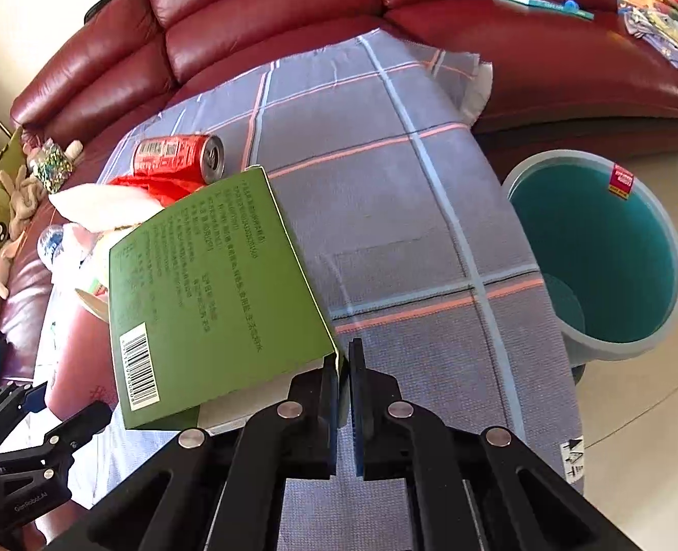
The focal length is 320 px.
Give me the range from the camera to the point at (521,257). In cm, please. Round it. About 18 cm
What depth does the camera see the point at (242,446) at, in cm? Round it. About 6 cm
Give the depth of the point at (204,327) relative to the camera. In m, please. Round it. About 0.11 m
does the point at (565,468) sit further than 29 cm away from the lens Nope
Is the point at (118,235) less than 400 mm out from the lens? Yep
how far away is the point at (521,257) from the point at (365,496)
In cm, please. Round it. About 18 cm
